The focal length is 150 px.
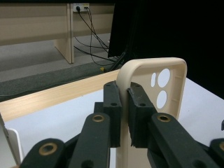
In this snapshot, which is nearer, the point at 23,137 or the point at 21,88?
the point at 23,137

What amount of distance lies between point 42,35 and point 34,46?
72.7cm

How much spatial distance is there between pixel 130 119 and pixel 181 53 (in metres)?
1.23

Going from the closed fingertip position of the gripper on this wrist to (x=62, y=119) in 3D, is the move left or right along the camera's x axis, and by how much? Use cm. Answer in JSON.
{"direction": "left", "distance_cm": 12.8}

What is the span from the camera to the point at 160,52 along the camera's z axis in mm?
1330

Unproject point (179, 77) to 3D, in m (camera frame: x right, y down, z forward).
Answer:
(0.081, -0.008, 0.182)

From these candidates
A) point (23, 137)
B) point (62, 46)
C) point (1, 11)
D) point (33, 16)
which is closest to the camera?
point (23, 137)

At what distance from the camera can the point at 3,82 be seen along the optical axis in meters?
1.44

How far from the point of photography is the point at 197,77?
1.13m

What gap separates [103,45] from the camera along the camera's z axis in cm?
212.3

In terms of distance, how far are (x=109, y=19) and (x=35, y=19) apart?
0.80m

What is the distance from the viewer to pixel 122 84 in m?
0.10

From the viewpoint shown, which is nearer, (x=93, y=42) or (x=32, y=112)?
(x=32, y=112)

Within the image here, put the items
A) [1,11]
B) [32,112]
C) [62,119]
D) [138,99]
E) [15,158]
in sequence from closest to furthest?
[138,99]
[15,158]
[62,119]
[32,112]
[1,11]

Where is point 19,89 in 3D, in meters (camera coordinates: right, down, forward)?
(-0.854, 0.049, 1.379)

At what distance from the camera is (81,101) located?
42.1cm

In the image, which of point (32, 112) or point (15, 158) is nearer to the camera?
point (15, 158)

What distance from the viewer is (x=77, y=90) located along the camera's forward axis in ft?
1.60

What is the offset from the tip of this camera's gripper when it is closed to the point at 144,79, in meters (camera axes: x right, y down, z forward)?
(0.024, -0.011, 0.038)

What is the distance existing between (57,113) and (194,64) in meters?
1.07

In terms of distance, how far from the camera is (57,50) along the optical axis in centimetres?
207.5

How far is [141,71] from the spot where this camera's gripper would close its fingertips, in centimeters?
3.7

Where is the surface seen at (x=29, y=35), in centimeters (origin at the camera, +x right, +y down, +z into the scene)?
(-78.2, -46.4, 141.5)

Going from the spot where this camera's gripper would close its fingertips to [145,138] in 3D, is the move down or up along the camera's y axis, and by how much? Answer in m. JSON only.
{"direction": "down", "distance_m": 0.022}

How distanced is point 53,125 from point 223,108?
1.641ft

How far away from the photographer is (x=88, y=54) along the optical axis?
2.06m

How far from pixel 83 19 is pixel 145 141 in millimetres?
1674
